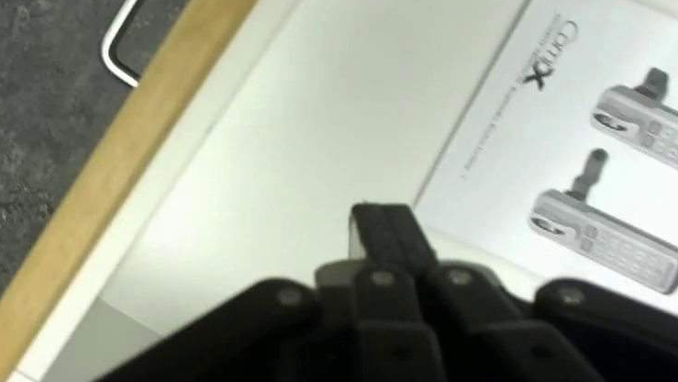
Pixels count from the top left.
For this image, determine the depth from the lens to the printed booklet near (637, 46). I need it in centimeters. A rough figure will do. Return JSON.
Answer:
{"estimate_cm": 37}
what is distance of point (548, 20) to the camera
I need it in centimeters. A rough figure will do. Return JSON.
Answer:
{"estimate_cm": 36}
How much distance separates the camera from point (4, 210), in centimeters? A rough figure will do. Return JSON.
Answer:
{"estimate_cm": 109}
